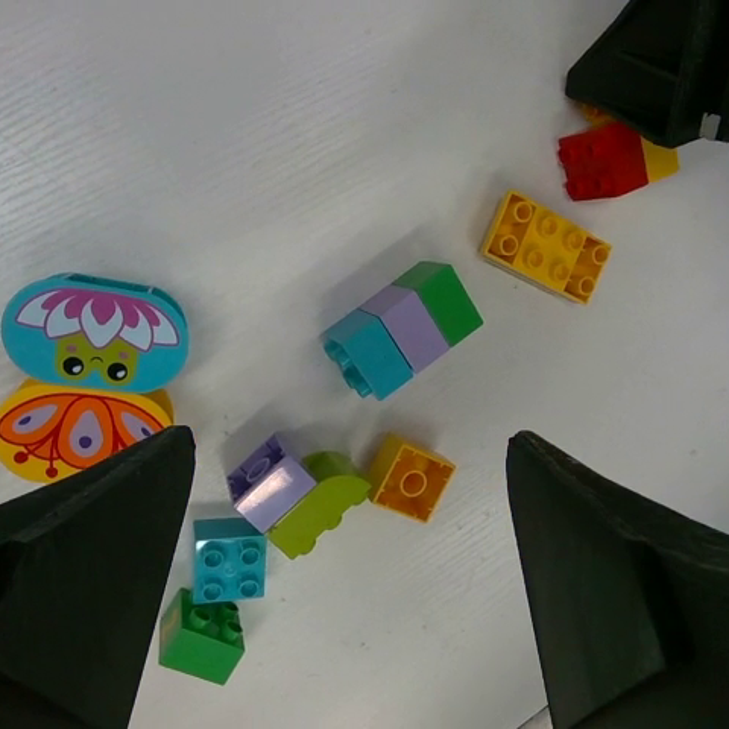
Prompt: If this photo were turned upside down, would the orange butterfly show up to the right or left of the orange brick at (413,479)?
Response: Right.

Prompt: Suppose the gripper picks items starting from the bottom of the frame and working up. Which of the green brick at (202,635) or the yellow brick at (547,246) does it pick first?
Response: The green brick.

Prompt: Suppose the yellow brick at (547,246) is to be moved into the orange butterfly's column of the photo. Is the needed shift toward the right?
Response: No.

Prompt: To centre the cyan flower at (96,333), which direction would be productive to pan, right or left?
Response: Left.

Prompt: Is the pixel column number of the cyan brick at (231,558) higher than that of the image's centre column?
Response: No.

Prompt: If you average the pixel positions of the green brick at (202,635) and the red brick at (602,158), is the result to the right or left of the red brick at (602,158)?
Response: Left.

